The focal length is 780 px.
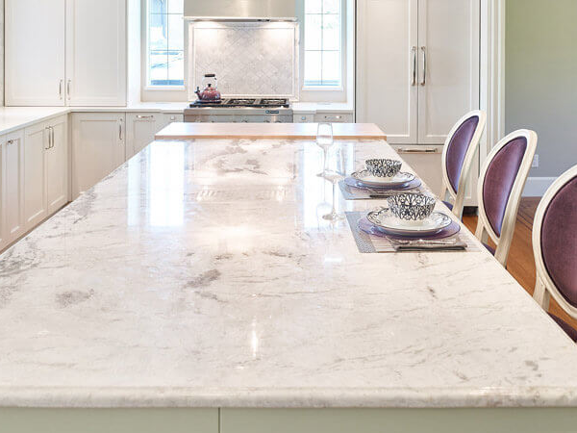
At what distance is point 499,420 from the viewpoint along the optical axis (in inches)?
41.3

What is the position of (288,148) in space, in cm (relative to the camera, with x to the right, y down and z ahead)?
(0, -31, 355)

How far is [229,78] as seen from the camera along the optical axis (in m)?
6.85

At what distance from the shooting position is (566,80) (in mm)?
6716

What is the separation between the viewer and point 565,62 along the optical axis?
21.9 feet

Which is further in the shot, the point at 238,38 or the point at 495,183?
the point at 238,38

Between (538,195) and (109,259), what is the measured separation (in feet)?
19.1

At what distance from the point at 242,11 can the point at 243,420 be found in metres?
5.62

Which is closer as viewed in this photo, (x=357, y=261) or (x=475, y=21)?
(x=357, y=261)

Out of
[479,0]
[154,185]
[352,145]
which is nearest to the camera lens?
[154,185]

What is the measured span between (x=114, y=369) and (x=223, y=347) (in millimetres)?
167

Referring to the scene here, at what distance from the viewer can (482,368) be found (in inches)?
42.7

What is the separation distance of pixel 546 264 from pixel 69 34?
5.12m

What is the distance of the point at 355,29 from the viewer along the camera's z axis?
596 centimetres

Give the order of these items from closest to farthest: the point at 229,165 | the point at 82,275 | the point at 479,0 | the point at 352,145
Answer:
the point at 82,275 → the point at 229,165 → the point at 352,145 → the point at 479,0

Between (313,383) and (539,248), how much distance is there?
3.65ft

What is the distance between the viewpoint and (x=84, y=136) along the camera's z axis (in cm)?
621

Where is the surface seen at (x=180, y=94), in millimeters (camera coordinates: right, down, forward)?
(-969, -1090, 6967)

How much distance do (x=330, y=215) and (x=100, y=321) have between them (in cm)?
98

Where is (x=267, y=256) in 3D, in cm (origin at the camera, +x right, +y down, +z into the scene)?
(-4, 8, 166)

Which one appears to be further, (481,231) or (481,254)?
(481,231)

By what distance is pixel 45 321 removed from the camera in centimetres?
123

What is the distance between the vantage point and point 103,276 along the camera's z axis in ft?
4.90
